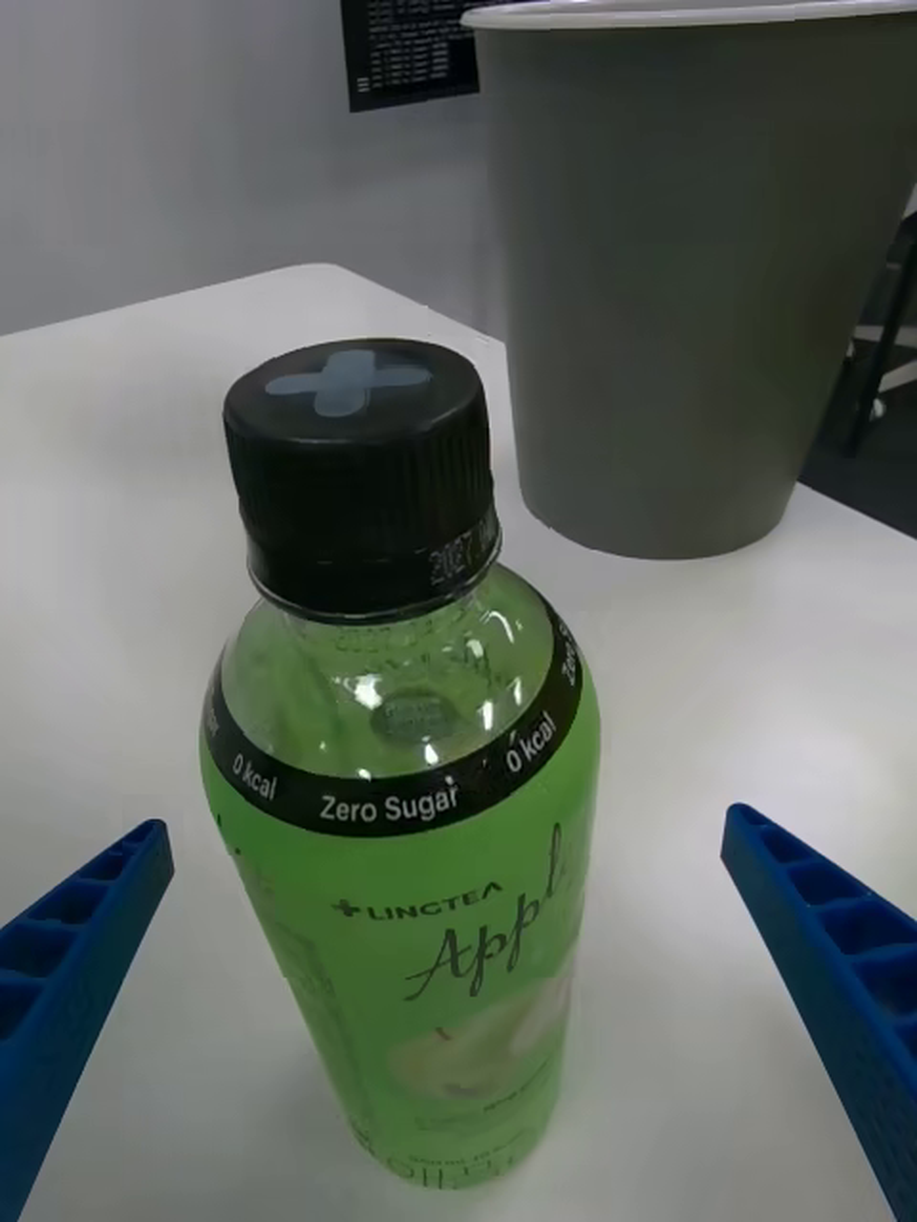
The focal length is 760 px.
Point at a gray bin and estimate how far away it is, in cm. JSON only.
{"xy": [690, 289], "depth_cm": 29.7}
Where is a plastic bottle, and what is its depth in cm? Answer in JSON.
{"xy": [402, 802], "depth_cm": 9.3}
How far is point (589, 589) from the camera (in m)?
0.38
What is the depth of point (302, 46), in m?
1.47
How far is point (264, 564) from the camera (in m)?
0.09
